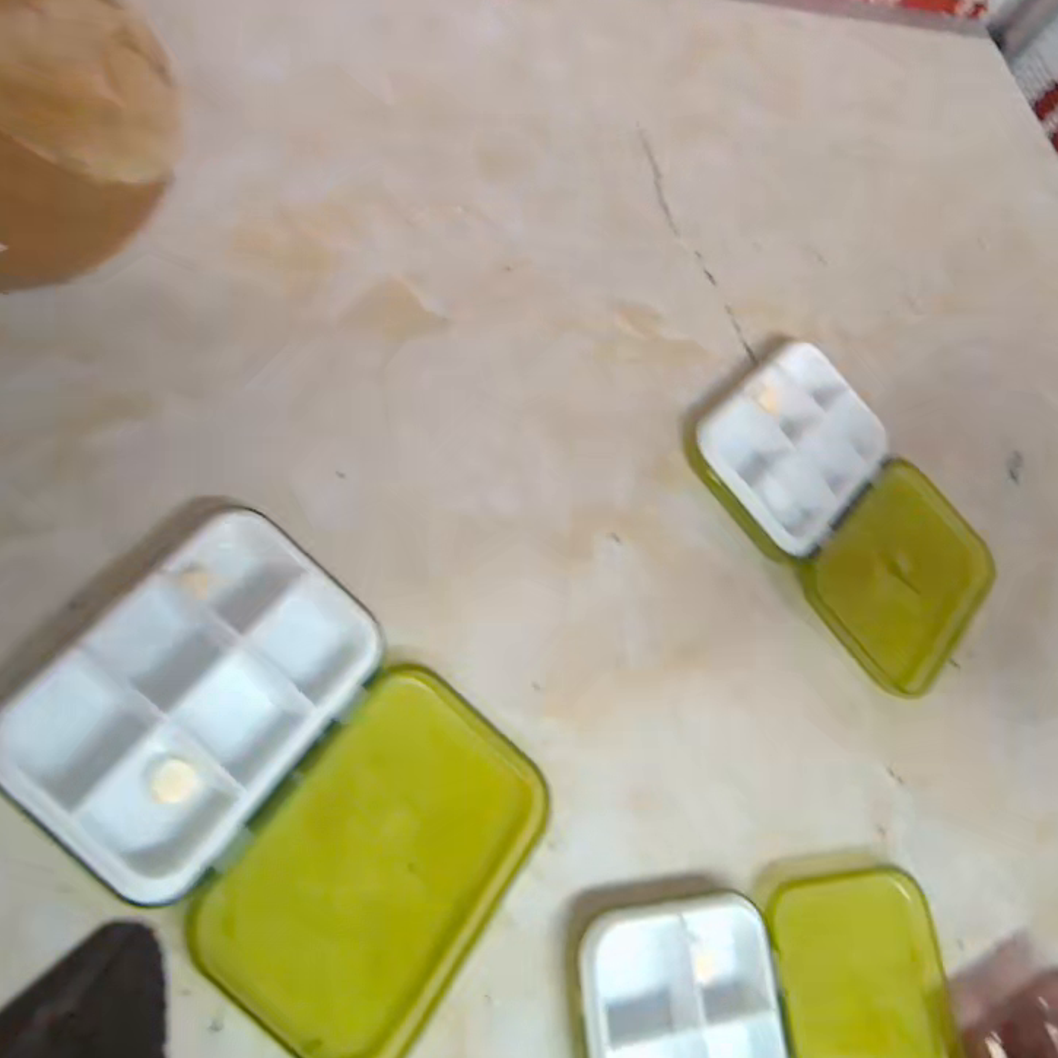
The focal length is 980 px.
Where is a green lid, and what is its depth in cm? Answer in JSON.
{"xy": [339, 920], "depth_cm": 28.2}
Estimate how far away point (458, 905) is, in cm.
29.7
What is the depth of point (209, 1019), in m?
0.261
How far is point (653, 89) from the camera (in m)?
0.523
